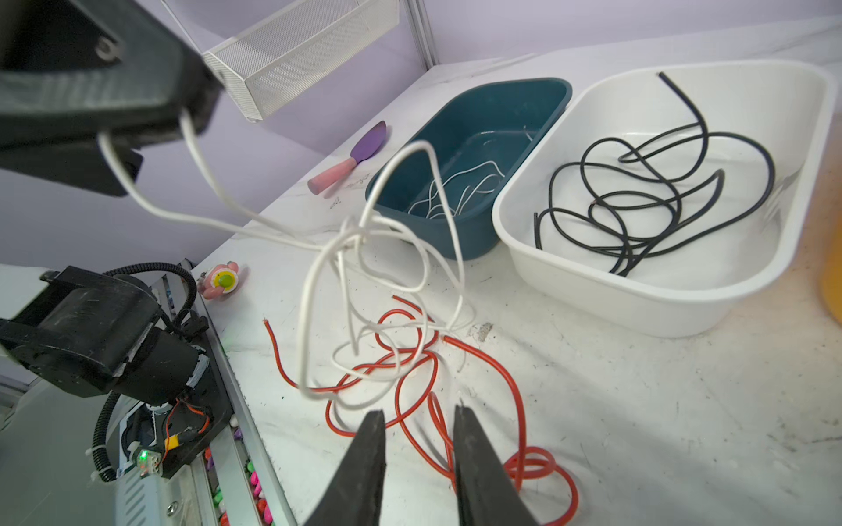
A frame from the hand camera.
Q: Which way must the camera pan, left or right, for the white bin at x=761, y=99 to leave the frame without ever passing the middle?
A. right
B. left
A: B.
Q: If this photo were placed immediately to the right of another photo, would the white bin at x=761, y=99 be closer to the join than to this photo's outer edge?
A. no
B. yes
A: A.
